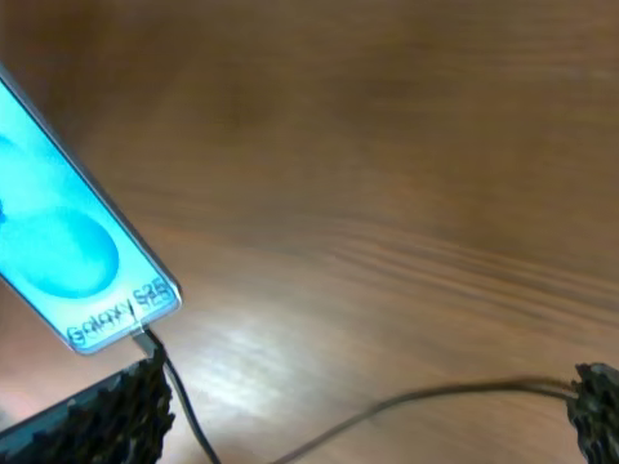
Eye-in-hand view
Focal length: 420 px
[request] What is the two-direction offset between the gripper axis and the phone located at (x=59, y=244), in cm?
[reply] Left 15.9 cm / down 2.2 cm
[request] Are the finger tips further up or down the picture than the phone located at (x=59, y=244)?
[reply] Down
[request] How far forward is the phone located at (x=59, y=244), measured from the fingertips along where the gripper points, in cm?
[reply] 11.5 cm
